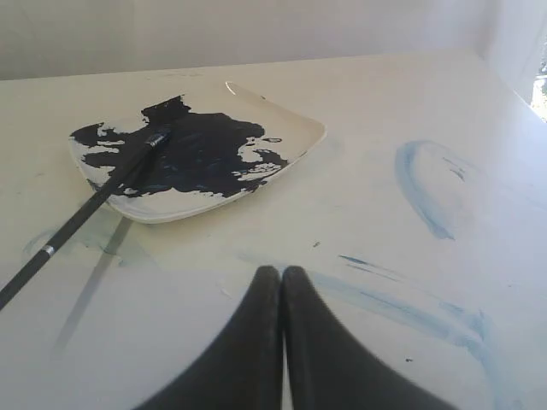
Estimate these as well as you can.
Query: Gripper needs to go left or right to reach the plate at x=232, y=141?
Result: Left.
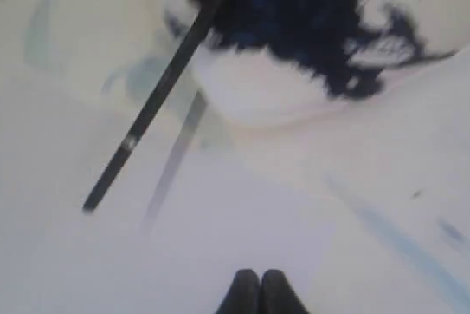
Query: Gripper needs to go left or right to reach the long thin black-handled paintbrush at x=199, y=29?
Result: Left.
